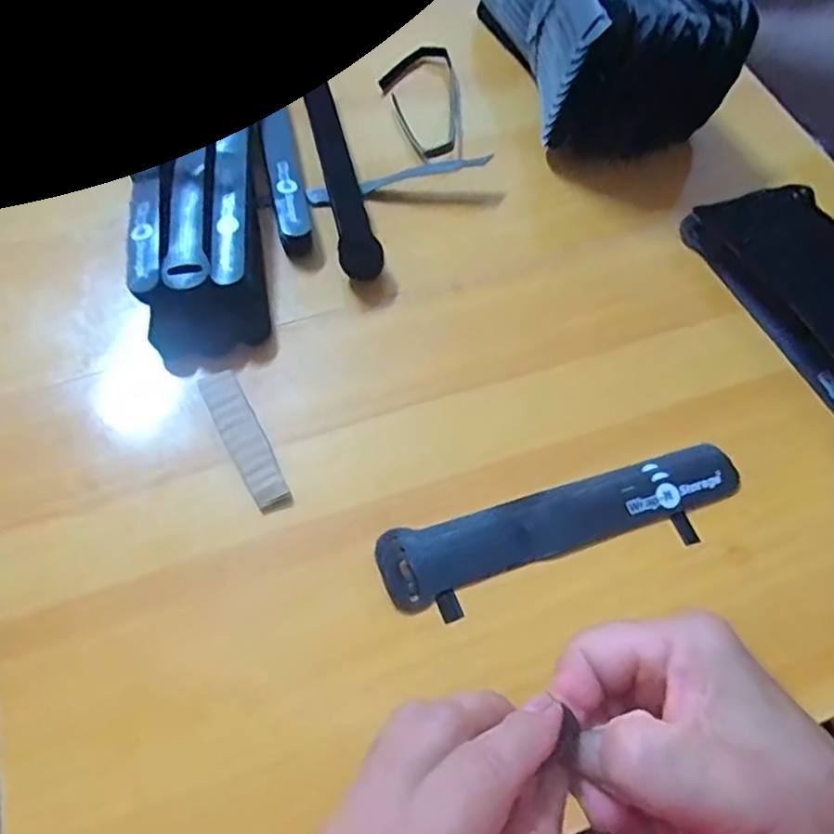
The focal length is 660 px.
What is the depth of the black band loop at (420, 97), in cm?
50.4
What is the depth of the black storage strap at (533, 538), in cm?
34.4
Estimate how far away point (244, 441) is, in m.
0.359
